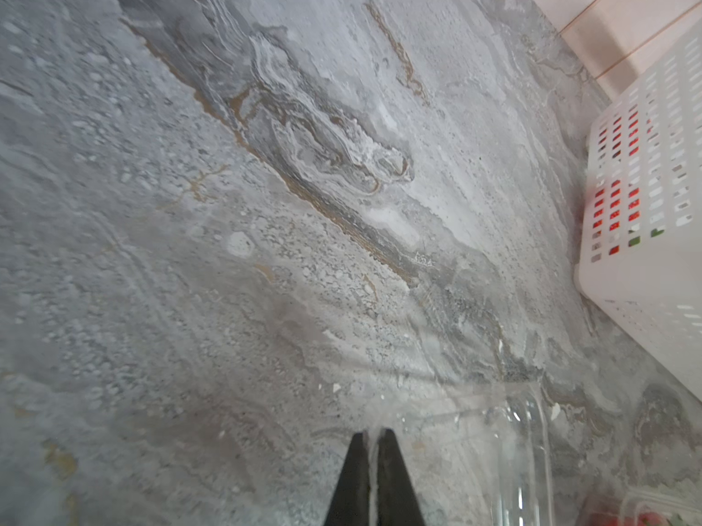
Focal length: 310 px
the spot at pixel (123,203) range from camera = 11.8 centimeters.
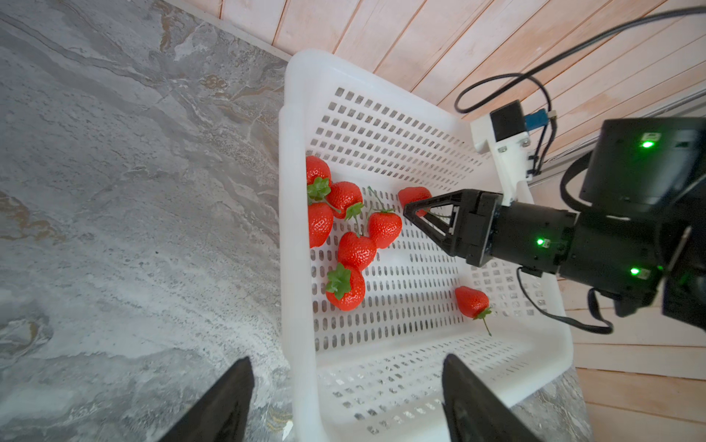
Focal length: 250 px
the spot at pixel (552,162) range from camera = 62.3 centimeters.
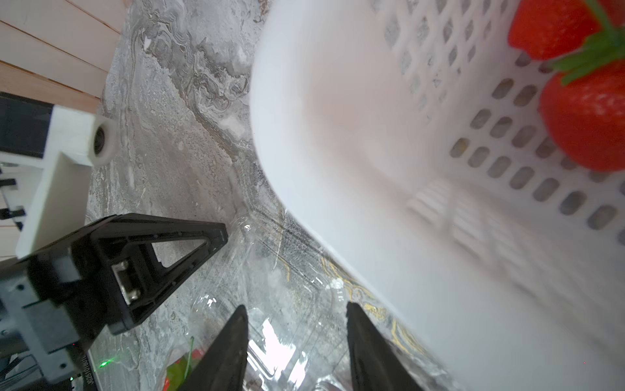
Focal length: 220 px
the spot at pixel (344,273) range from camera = 14.7 centimeters.
